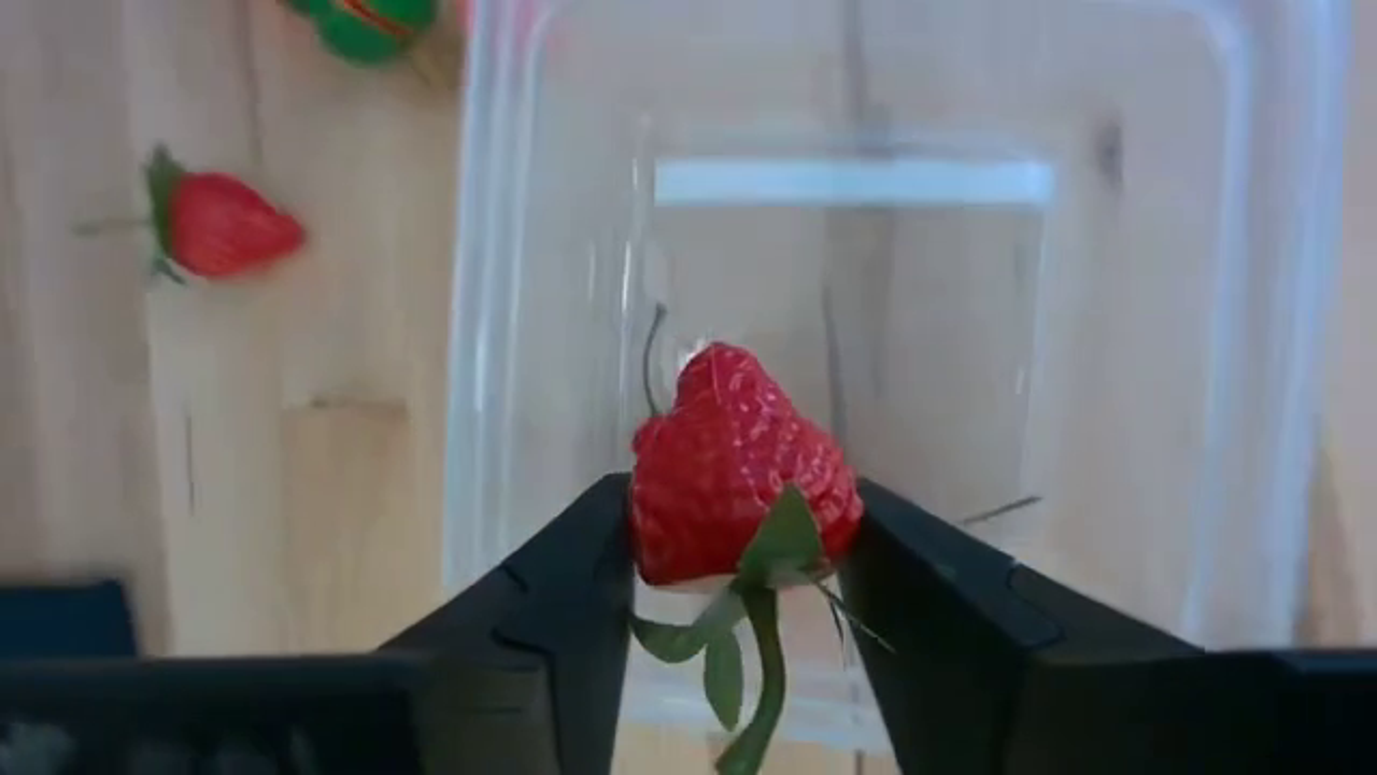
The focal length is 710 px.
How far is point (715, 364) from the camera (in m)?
0.107
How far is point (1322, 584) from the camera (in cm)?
19.8
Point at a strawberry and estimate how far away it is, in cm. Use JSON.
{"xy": [734, 444], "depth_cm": 9.6}
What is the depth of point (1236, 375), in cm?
20.0
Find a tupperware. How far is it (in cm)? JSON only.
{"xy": [977, 201], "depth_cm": 20.6}
